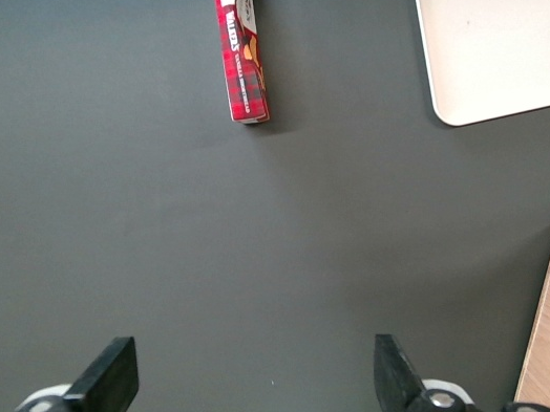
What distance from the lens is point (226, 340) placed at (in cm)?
62.6

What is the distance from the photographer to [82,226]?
2.020 feet

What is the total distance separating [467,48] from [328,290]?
0.397 metres

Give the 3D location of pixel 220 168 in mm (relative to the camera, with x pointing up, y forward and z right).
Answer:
(55, 596, -78)

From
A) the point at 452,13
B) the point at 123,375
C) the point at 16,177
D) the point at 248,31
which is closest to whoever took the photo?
the point at 123,375

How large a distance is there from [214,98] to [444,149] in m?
0.337

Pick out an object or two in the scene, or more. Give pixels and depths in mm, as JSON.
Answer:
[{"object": "red cookie box", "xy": [240, 41], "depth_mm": 471}, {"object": "tray", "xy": [447, 78], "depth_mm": 564}]

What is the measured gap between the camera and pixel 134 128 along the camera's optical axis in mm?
595

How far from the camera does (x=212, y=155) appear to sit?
23.40 inches

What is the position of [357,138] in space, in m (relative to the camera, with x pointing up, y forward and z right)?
(0.096, 0.581, 0.118)

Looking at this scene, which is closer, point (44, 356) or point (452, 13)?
point (452, 13)

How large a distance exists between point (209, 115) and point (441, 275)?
41.3cm

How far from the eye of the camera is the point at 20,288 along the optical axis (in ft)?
2.075

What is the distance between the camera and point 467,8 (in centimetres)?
55.1

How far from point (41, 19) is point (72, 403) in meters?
0.631

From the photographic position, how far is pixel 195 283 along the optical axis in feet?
2.025

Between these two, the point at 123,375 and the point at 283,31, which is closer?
the point at 123,375

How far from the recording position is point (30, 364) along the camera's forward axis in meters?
0.647
